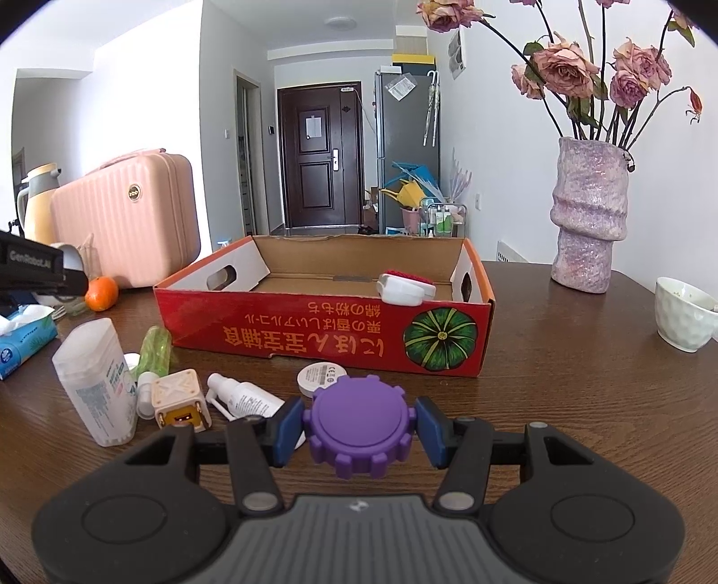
Query: What's the depth of the purple vase at column 588, row 215 in this frame?
Result: About 15.2 in
Query: How far does the point at column 549, row 378 lie from the point of view of this shot?
Result: About 10.4 in
Query: Distance from the white container at column 96, row 382 to the purple gear-shaped disc at column 359, row 422?
Result: About 7.4 in
Query: Which would the camera see as farther away: the box at column 313, row 327 or the white container at column 96, row 382?
Result: The box
Query: In the actual world, the purple vase at column 588, row 215 is how far from the box at column 313, row 327?
Result: About 16.5 in
Query: Determine whether the beige cube at column 179, row 397 or the purple gear-shaped disc at column 359, row 422 is closer to the camera.
Result: The purple gear-shaped disc
Query: the camera and the spray bottle at column 244, row 399 more than 4.8 in apart?
Result: Yes
Query: Report the depth value at the point at column 183, row 170.
Result: About 19.2 in
